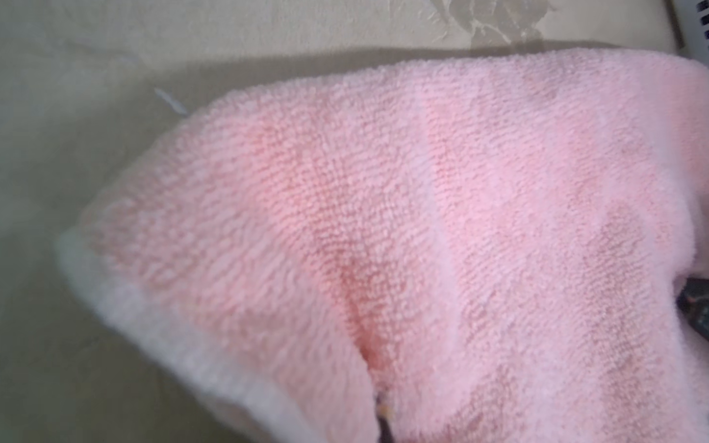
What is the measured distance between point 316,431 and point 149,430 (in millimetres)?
46

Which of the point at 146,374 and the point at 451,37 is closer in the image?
the point at 146,374

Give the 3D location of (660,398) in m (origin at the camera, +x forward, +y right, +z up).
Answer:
(0.147, 0.132, -0.070)

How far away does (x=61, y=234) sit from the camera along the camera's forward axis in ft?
0.260

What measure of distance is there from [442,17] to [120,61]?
4.95 inches

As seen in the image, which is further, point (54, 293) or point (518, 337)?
point (518, 337)

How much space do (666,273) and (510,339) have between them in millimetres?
115

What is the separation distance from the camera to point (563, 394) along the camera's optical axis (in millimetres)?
125

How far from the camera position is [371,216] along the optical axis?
0.309ft

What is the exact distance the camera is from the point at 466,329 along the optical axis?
10.9 cm

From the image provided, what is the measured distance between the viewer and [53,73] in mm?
80

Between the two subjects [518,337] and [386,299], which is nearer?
[386,299]

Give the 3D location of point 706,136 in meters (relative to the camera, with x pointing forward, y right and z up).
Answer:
(0.219, 0.238, 0.054)

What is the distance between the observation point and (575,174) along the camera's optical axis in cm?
14.5

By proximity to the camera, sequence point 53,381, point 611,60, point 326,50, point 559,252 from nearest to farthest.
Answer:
1. point 53,381
2. point 326,50
3. point 559,252
4. point 611,60

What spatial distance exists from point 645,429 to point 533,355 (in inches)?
2.75

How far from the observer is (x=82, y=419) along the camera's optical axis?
7.9cm

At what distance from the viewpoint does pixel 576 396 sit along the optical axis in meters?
0.129

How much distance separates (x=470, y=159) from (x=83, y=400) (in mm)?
126

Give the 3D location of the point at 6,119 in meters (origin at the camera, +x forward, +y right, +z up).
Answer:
(0.076, -0.082, 0.022)

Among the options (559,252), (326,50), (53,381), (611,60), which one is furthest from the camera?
(611,60)

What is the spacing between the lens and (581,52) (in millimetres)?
163

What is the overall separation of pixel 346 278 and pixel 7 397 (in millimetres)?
78
